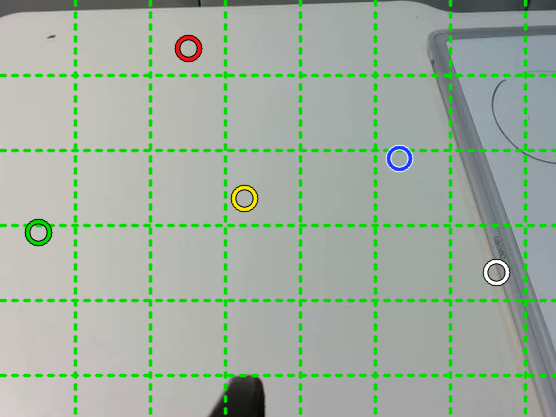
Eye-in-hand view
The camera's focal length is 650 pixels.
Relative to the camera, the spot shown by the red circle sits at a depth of 702 millimetres.
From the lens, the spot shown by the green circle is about 525 millimetres away.
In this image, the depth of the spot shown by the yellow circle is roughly 543 millimetres.
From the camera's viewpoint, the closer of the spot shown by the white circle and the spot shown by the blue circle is the spot shown by the white circle.
